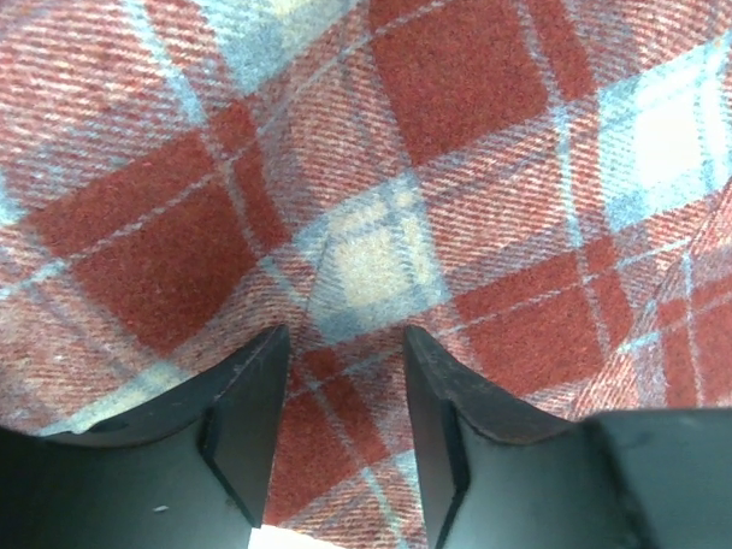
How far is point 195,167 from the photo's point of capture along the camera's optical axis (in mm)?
120

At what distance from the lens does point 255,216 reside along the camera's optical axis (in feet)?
0.417

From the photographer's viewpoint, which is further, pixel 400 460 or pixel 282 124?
pixel 400 460

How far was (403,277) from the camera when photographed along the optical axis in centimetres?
14.1

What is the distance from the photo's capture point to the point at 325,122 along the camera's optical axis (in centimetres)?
12.2

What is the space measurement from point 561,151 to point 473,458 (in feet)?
0.314

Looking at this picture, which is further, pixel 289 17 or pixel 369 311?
pixel 369 311

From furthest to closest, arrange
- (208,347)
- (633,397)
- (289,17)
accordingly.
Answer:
(633,397), (208,347), (289,17)

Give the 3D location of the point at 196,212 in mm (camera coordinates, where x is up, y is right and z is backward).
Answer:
(16, -45, -124)

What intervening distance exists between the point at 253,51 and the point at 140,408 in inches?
3.30

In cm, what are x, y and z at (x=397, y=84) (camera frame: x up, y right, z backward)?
(4.9, 0.8, -12.1)

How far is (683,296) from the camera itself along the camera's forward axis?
15.6 cm

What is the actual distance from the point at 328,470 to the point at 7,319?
0.347ft

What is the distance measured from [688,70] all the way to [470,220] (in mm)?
71

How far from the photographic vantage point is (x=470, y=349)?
151 millimetres

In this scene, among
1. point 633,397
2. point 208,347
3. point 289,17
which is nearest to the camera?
point 289,17

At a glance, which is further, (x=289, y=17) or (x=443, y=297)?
(x=443, y=297)

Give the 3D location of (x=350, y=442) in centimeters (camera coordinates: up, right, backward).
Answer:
(-5.6, -0.5, -15.7)

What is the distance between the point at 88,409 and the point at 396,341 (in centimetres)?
9.5

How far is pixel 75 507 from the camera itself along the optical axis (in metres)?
0.051

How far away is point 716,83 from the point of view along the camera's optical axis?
131 mm

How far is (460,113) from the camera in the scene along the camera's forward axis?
12.5 centimetres

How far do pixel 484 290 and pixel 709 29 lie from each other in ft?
0.297
